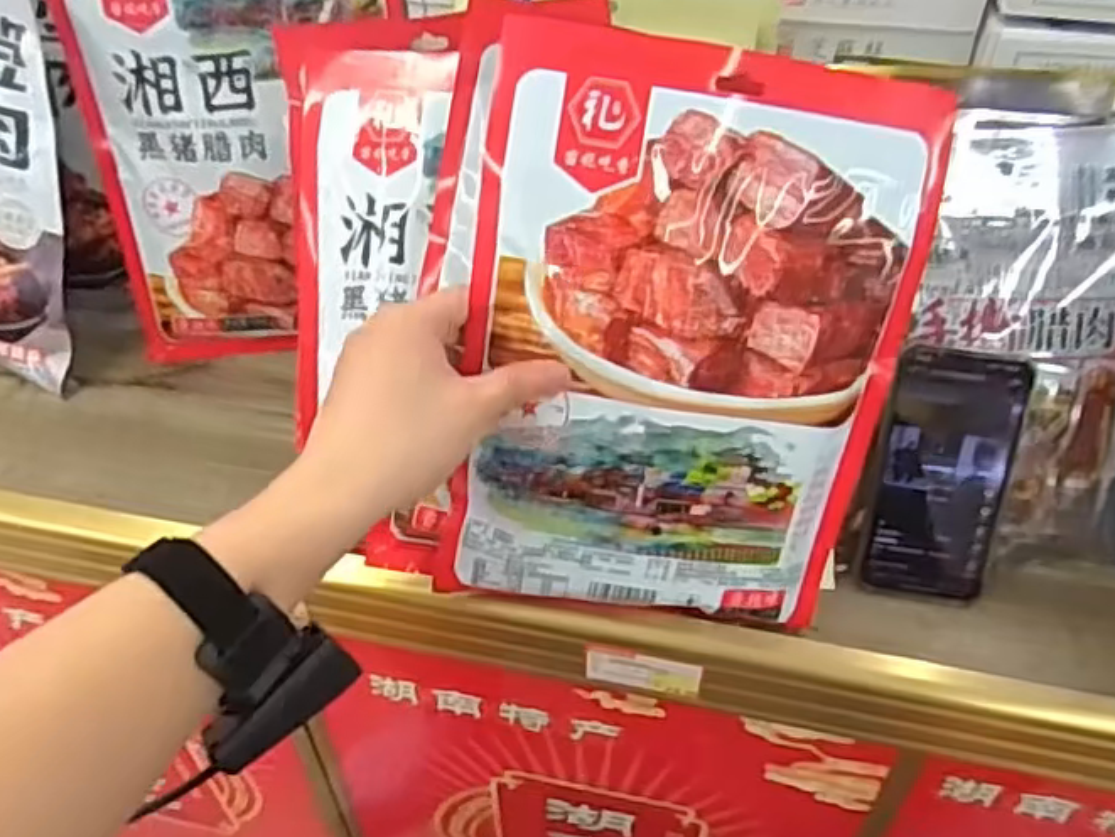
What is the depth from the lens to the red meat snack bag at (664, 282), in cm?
48.0
